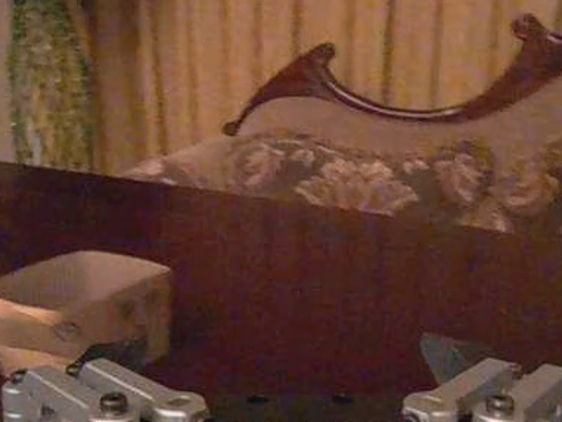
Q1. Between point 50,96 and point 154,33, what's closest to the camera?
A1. point 50,96

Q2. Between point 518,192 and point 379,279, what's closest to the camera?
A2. point 379,279

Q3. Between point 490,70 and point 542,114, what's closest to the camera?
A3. point 542,114

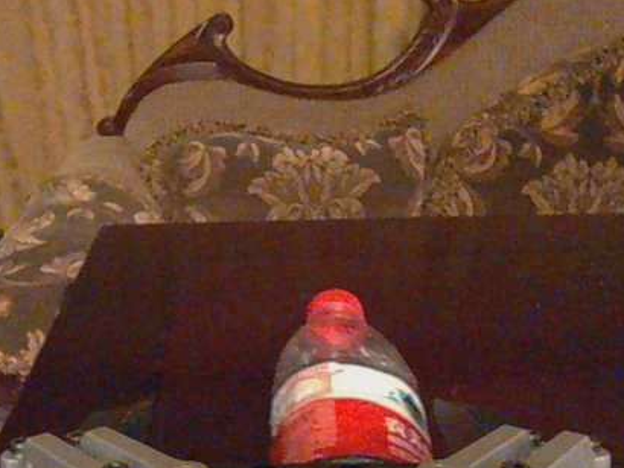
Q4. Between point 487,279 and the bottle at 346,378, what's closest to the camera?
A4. the bottle at 346,378

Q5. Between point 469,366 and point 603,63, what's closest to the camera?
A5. point 469,366

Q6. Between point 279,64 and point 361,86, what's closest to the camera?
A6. point 361,86

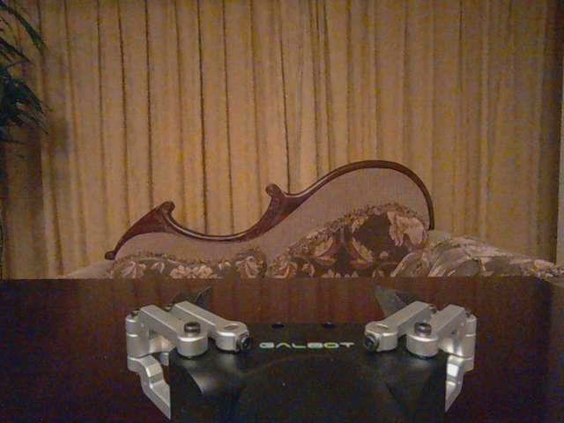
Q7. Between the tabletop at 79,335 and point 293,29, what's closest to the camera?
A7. the tabletop at 79,335

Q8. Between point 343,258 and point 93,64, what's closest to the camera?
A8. point 343,258

